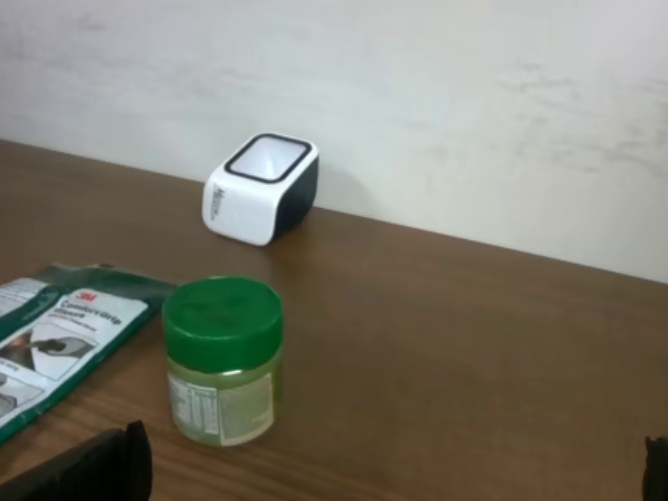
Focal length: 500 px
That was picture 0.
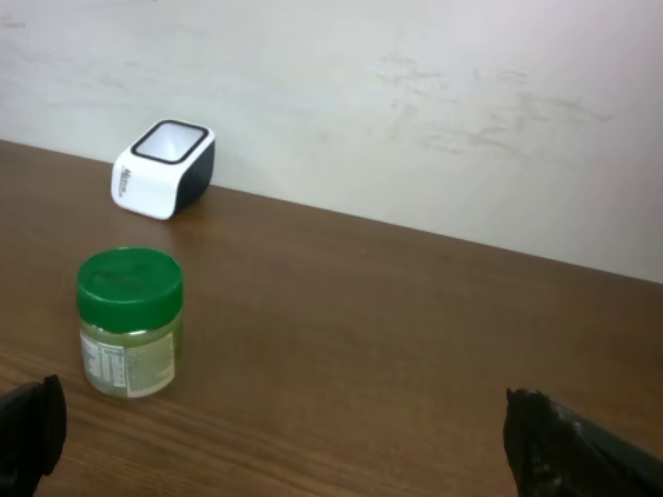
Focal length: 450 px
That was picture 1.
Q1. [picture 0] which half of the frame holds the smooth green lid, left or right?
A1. left

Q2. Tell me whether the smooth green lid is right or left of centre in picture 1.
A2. left

